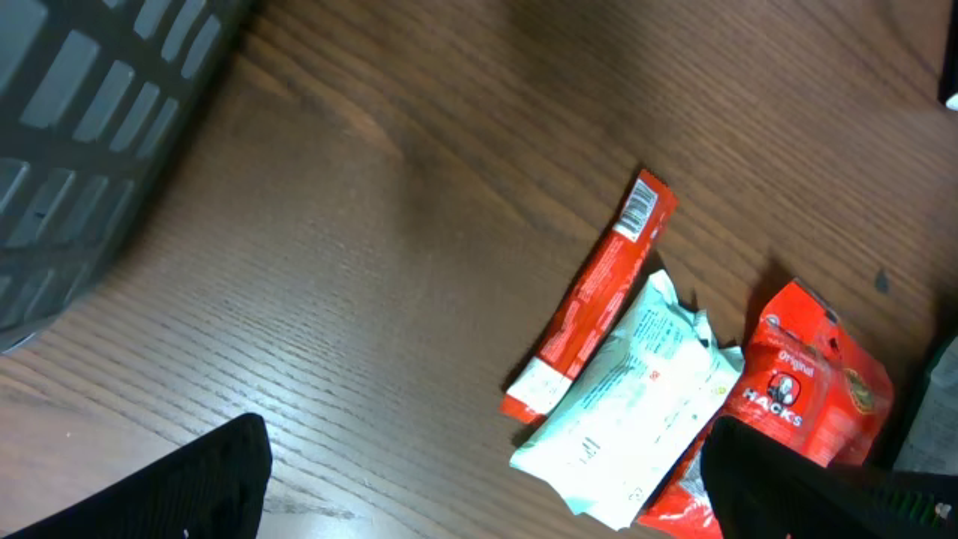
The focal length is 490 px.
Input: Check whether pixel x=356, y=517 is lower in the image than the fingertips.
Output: Yes.
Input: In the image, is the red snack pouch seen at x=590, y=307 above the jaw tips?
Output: Yes.
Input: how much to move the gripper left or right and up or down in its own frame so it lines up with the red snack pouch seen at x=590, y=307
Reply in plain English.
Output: Go 6.0 centimeters to the right and 6.4 centimeters down.
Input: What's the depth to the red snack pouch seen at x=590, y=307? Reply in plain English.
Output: That's 26.8 centimeters.
